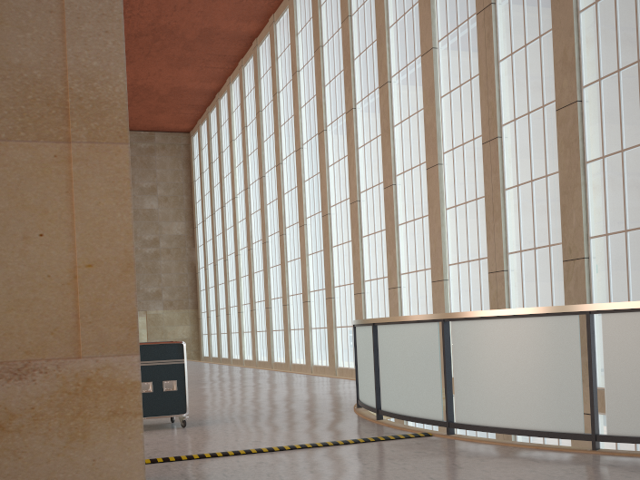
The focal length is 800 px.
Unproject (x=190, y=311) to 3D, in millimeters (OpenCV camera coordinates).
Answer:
(-10030, 5548, 61917)

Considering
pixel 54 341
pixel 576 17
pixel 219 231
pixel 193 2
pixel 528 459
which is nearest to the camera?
pixel 54 341

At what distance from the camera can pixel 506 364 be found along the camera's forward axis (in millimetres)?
10384

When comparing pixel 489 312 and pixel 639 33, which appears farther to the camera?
pixel 639 33

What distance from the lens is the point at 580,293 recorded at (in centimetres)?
1805

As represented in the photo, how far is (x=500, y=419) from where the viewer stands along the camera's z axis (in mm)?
10414

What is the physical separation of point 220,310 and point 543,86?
38272mm

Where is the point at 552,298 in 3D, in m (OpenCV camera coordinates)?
(5.59, 1.40, 19.23)

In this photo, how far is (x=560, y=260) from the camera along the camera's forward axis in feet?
62.4

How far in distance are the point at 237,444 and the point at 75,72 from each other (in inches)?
232

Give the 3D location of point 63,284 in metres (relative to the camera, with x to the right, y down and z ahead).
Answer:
(-2.45, 0.43, 7.69)

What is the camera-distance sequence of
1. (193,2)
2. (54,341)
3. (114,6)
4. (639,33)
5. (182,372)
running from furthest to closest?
(193,2) → (639,33) → (182,372) → (114,6) → (54,341)

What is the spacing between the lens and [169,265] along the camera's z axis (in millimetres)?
61838

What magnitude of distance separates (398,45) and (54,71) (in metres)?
20.9

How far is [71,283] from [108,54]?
88.9 inches

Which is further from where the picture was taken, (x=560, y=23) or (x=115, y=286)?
(x=560, y=23)

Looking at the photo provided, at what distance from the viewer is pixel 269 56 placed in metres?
42.5

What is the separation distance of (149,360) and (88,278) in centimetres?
636

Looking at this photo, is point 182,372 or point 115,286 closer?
point 115,286

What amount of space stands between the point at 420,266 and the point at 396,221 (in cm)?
225

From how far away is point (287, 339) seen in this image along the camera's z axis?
39.7 m

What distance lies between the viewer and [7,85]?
25.5 feet

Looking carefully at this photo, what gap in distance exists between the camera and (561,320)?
979 centimetres
